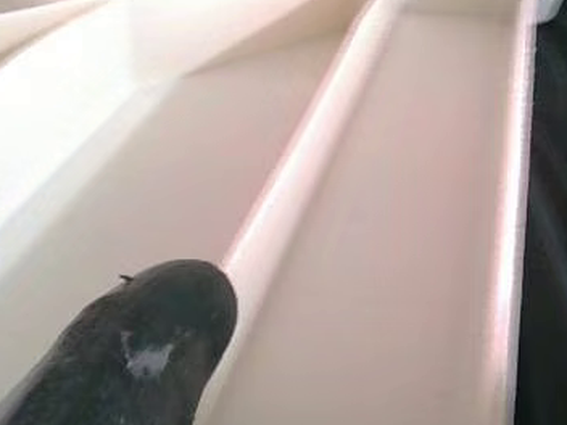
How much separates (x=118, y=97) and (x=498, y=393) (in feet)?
0.432

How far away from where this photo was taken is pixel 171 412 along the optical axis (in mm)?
77

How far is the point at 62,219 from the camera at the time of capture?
0.155 meters

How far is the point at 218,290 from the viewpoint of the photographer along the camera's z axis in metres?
0.097

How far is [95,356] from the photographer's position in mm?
71

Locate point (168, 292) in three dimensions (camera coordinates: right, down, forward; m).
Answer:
(-0.015, 0.010, 0.087)

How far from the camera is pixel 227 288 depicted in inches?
3.94

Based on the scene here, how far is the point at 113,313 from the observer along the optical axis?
0.078m

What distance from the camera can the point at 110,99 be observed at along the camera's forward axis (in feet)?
0.615

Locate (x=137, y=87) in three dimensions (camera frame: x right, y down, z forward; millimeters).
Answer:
(-42, -36, 197)

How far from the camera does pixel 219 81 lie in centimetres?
19.9

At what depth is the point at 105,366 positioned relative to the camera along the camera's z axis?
0.070 meters

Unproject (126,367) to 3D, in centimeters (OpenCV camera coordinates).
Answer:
(-1.7, 1.7, 7.3)
